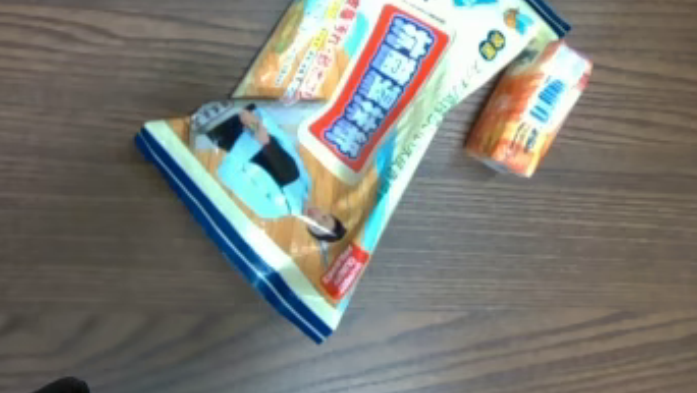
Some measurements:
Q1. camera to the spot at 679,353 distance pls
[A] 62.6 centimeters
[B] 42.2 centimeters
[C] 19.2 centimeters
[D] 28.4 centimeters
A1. [B]

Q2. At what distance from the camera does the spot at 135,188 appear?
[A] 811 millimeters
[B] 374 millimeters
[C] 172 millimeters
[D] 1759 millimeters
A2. [B]

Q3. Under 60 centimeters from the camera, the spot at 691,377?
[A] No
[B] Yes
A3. [B]

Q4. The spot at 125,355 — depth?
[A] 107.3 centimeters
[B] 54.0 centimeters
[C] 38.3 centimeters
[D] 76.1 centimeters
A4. [C]

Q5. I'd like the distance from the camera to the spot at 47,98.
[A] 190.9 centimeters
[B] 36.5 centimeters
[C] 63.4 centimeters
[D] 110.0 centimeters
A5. [B]

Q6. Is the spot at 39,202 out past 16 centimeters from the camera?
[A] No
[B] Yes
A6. [B]

